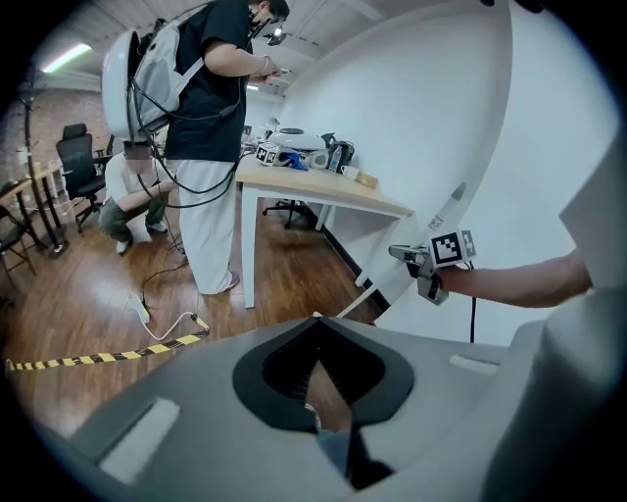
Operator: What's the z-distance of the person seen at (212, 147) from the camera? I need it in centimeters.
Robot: approximately 38 centimeters
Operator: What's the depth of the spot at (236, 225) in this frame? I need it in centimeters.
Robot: approximately 145 centimeters
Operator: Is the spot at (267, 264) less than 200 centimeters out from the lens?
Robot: yes
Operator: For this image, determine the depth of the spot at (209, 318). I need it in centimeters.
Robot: approximately 68 centimeters
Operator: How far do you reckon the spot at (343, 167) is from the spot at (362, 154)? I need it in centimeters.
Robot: approximately 23 centimeters
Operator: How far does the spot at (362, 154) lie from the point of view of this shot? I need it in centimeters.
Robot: approximately 121 centimeters
